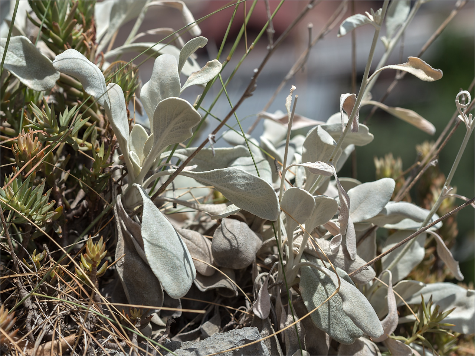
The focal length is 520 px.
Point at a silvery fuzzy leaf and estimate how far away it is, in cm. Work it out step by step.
Pixel: (165, 250)
Opposite edges: (137, 184), (184, 294)
Span in the image = sqrt((184 - 137)^2 + (294 - 184)^2) = 120 px
Real span ≈ 6.5 cm
Distance = focal length * real span / span in the image = 520 * 6.5 / 120 = 28.2 cm
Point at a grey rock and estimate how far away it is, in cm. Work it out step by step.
Pixel: (226, 343)
Opposite edges: (166, 354), (262, 342)
Span in the image = sqrt((262 - 166)^2 + (354 - 342)^2) = 97 px
Real span ≈ 5.5 cm
Distance = focal length * real span / span in the image = 520 * 5.5 / 97 = 29.5 cm
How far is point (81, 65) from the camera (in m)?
0.298
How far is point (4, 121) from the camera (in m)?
0.369
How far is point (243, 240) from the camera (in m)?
0.343
